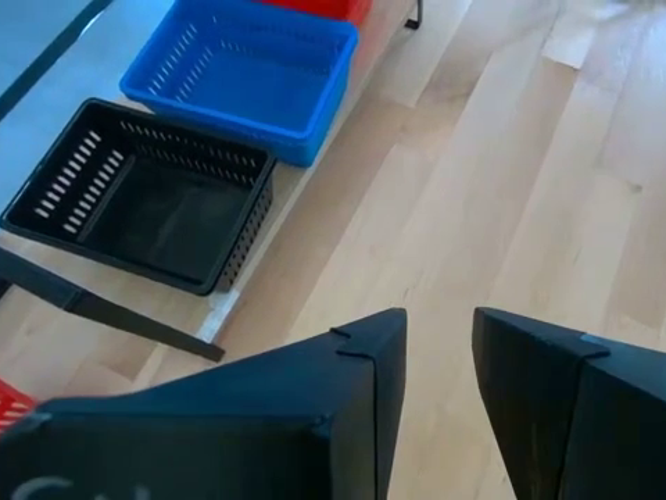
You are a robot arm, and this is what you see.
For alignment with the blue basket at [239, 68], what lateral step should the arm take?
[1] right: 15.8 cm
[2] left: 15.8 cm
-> [2] left: 15.8 cm
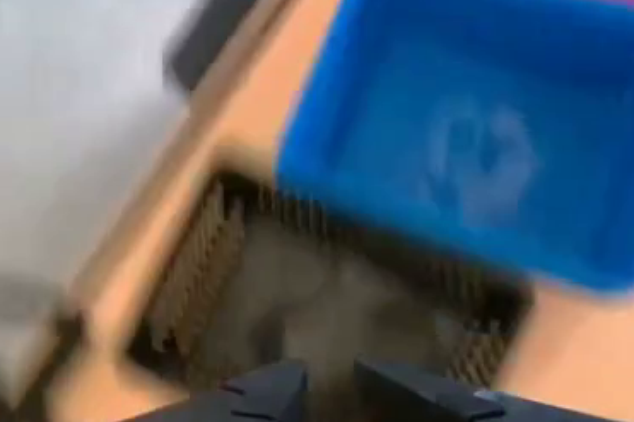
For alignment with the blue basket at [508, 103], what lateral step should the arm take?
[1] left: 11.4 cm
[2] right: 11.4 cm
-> [2] right: 11.4 cm
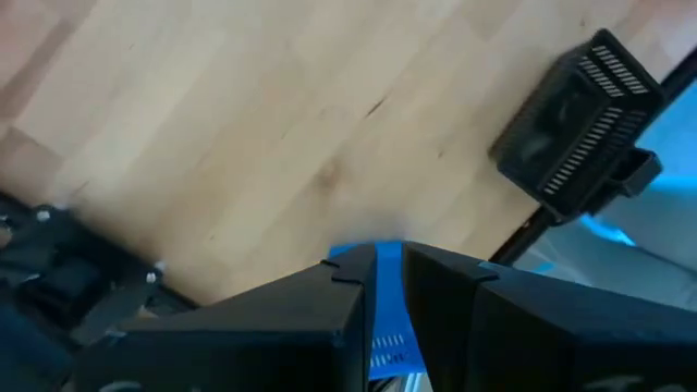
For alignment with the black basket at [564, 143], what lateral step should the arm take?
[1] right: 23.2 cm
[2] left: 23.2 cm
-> [1] right: 23.2 cm
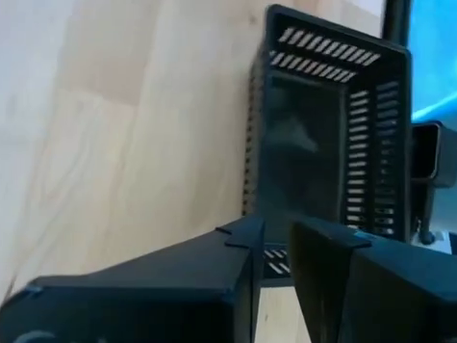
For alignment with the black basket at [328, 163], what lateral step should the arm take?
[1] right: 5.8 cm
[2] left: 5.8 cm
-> [1] right: 5.8 cm
